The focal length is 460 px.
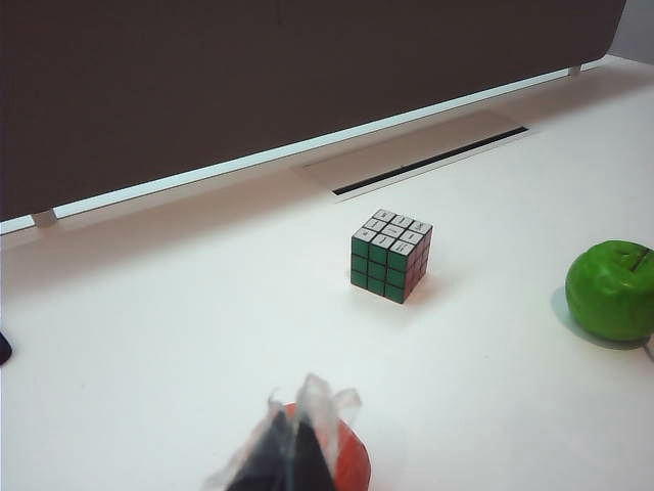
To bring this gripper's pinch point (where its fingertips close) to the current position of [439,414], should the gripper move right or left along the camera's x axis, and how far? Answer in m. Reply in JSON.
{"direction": "right", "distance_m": 0.085}

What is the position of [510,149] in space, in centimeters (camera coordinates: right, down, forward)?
(25.9, -14.4, 69.1)

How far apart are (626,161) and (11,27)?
0.751 metres

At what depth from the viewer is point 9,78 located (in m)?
0.440

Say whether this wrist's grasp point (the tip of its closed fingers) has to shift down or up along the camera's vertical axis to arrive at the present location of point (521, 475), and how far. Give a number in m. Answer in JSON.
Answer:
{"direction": "down", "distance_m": 0.111}

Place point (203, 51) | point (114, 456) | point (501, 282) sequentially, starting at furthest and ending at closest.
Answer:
point (203, 51) → point (501, 282) → point (114, 456)

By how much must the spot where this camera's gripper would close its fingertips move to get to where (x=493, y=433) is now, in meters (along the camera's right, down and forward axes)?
(0.120, 0.093, 0.233)

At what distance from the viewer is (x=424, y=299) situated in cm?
43.9

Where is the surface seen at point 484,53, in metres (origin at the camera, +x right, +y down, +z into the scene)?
(0.249, -0.323, 0.781)

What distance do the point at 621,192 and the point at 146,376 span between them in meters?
0.583

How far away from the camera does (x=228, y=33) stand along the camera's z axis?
1.746 ft

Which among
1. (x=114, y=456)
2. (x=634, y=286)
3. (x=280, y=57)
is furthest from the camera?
(x=280, y=57)

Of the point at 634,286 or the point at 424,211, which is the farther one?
the point at 424,211

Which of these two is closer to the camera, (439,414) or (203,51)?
(439,414)

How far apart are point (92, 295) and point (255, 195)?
226mm

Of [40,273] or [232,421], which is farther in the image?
[40,273]

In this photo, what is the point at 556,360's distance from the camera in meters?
0.380

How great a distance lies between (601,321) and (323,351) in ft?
0.747

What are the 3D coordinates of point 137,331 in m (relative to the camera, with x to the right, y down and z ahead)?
(-0.174, 0.075, 0.408)

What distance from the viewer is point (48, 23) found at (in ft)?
1.423

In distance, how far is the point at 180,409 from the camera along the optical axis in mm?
347

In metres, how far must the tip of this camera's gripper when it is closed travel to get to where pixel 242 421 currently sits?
0.265

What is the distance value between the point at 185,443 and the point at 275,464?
277mm

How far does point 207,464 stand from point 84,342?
16.9 centimetres

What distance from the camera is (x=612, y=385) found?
0.360m

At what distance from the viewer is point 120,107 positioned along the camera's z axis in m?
0.511

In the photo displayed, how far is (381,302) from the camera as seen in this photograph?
435 mm
